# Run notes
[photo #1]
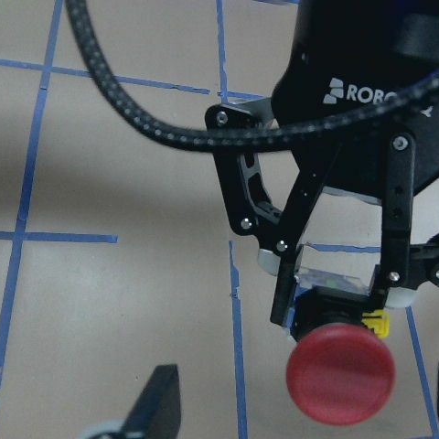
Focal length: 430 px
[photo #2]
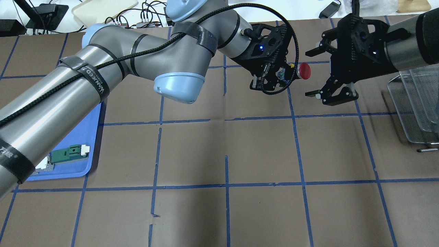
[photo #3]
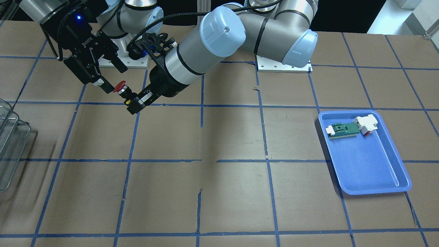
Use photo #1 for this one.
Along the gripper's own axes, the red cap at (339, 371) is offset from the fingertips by 1 centimeter to the right, 0 centimeters up and 1 centimeter back.
